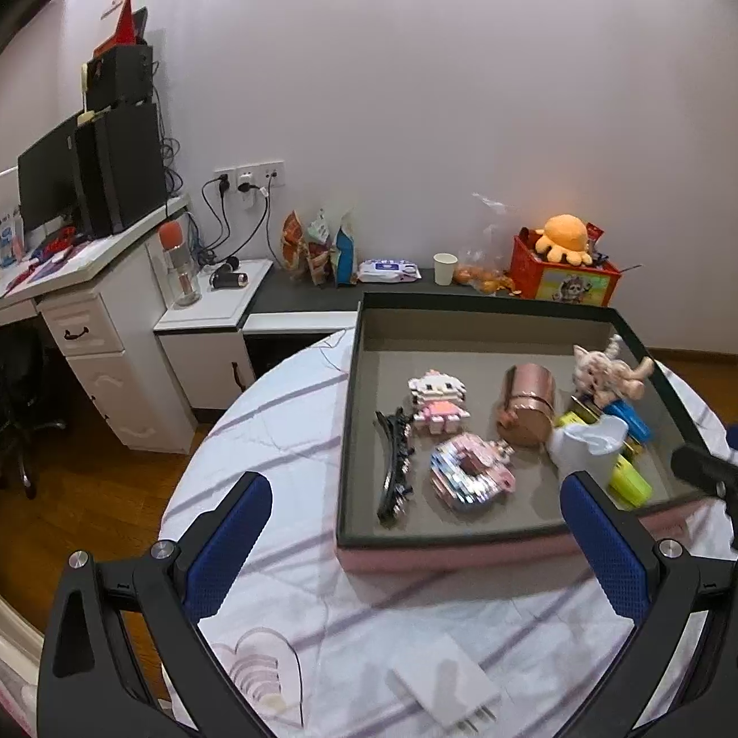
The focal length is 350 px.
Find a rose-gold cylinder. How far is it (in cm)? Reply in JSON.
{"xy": [527, 406], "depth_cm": 24.9}
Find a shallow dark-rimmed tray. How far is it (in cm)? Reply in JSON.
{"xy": [478, 298], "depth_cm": 33.8}
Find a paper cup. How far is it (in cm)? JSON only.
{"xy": [445, 266], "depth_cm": 107.0}
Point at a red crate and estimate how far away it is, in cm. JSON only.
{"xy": [564, 279], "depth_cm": 99.0}
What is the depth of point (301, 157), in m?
0.90
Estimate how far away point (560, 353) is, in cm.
36.7
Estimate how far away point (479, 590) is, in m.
0.19
